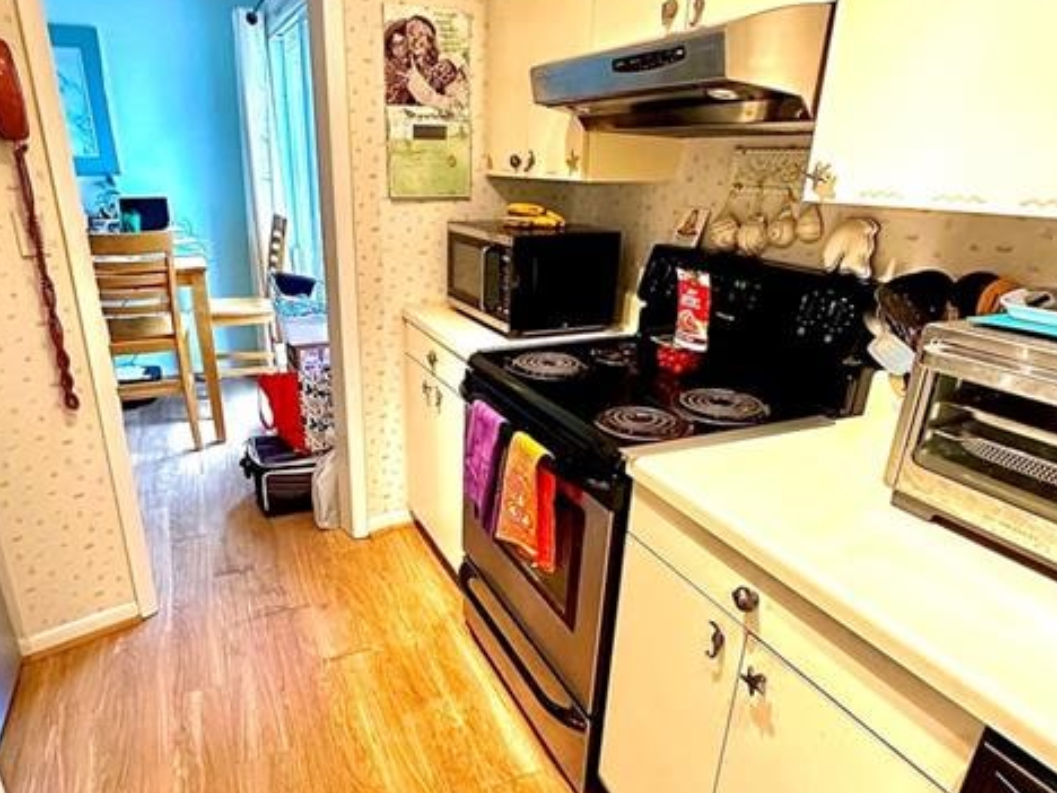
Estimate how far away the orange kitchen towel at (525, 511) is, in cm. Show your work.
Opposite edges: (526, 433), (526, 561)
Physical size ≈ 29.4 cm
Size in the image = 561 − 433 = 128 px
Focal length ≈ 670 px
Depth = focal length × physical size ÷ size in the image = 670 × 29.4 ÷ 128 = 153.9 cm
